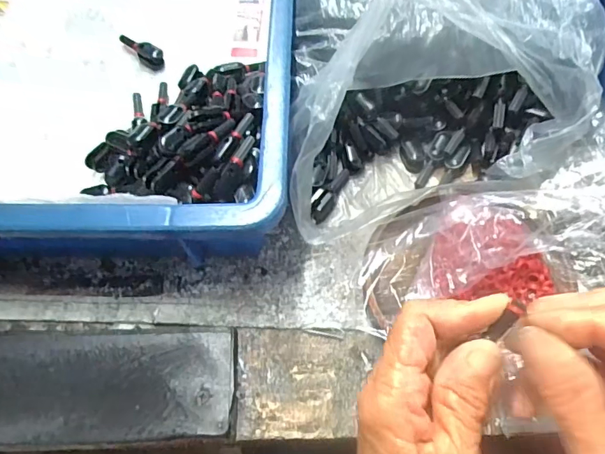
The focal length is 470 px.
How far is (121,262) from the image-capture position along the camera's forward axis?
29.9 cm

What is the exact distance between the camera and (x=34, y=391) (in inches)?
10.06

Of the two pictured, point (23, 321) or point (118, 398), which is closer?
point (118, 398)

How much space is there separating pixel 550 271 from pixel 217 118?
0.213 m

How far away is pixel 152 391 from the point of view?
25.2cm

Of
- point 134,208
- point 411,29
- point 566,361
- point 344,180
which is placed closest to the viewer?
point 566,361

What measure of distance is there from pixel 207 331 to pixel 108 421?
68 millimetres

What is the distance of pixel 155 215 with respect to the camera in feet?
0.747

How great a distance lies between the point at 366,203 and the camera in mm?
307

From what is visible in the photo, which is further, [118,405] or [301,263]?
[301,263]

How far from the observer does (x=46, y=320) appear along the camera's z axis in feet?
0.933

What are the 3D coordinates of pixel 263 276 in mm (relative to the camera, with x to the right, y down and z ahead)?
(-24, 31, 290)

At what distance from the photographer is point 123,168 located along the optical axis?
0.294 m

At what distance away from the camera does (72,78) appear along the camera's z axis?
356mm

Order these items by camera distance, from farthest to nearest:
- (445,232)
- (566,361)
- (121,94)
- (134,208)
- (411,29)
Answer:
(121,94) → (411,29) → (445,232) → (134,208) → (566,361)

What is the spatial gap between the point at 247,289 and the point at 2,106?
0.235m

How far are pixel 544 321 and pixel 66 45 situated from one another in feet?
1.268

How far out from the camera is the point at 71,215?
0.761 ft

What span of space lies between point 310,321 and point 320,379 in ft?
0.109

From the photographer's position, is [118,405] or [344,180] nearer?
[118,405]

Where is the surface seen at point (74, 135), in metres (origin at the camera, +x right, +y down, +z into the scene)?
(-0.161, -0.065, 0.330)

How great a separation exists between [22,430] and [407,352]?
0.676 ft

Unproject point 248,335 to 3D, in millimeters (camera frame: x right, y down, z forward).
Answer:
(-32, 64, 275)
